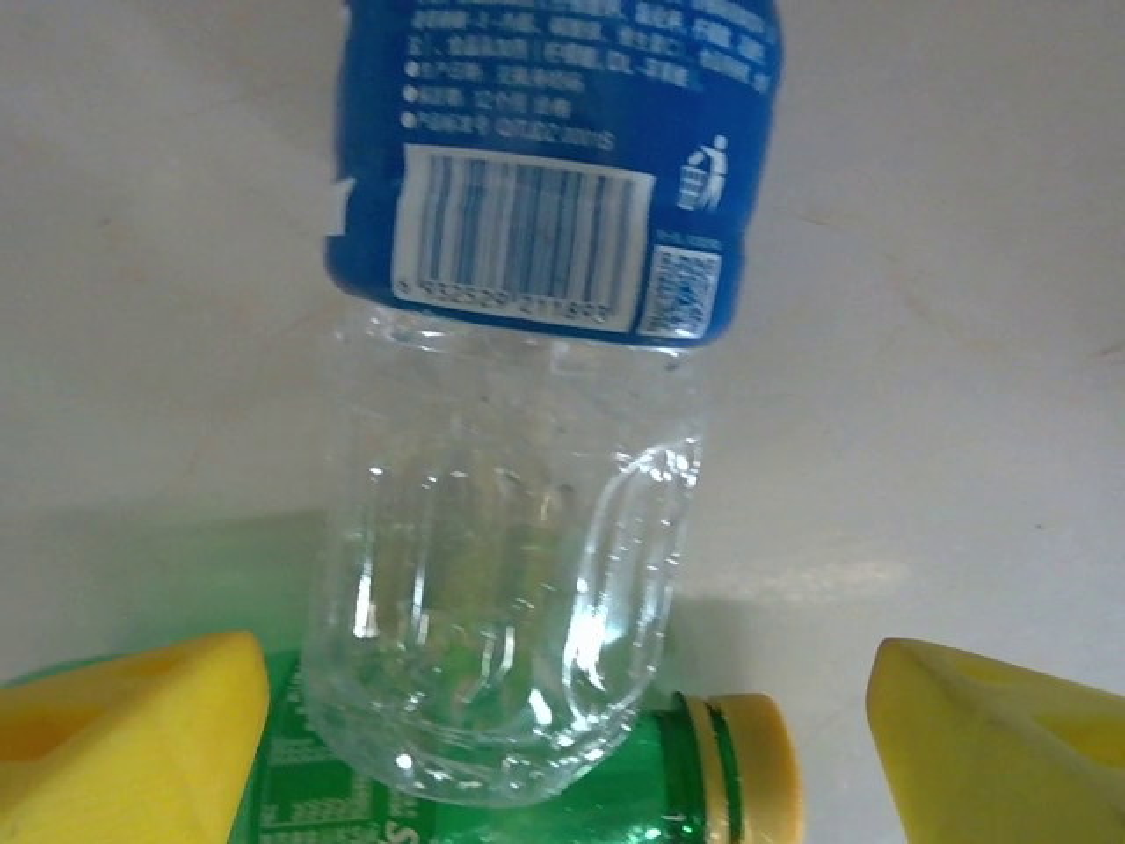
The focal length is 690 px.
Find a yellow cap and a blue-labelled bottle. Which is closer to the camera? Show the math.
Yellow cap: at (767, 774), depth ≈ 12.6 cm
Blue-labelled bottle: at (552, 157), depth ≈ 7.7 cm
Comparison: 7.7 < 12.6
Answer: blue-labelled bottle
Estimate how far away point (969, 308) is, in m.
0.136
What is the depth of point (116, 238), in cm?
14.9
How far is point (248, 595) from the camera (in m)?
0.166
